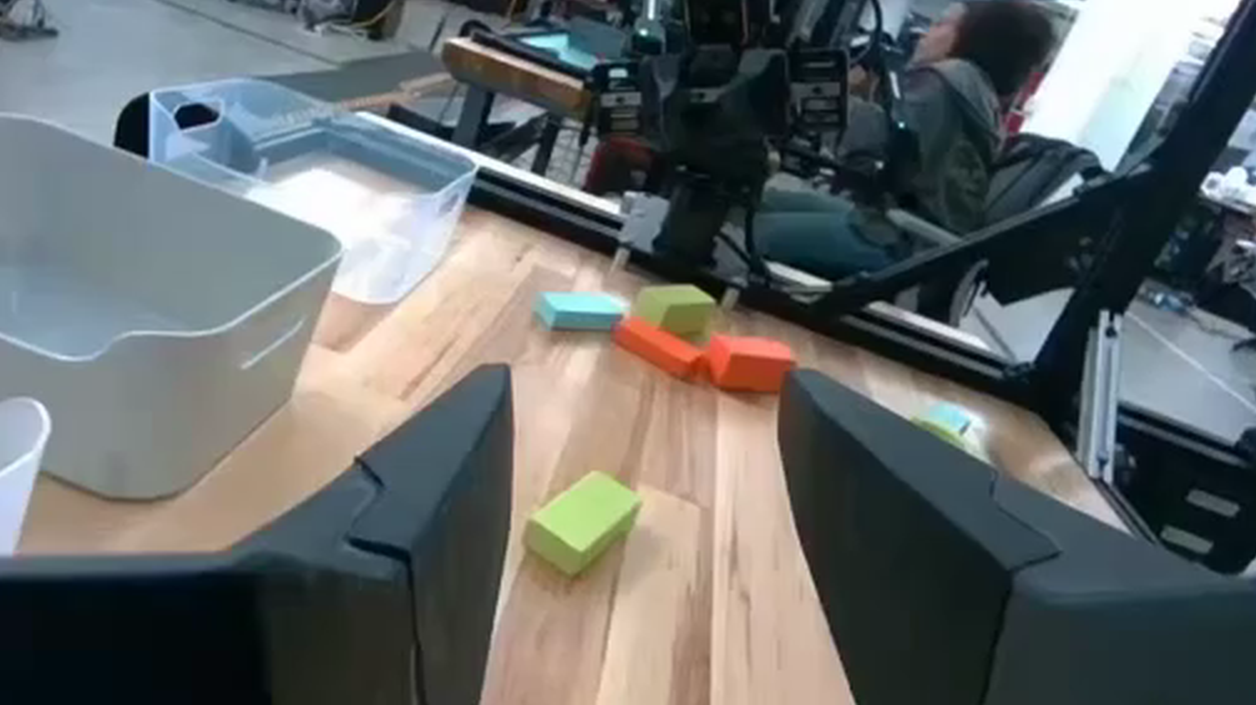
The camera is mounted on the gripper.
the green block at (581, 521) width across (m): 0.030
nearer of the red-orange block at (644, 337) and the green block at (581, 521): green block
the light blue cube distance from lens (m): 0.570
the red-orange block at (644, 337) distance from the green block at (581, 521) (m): 0.234
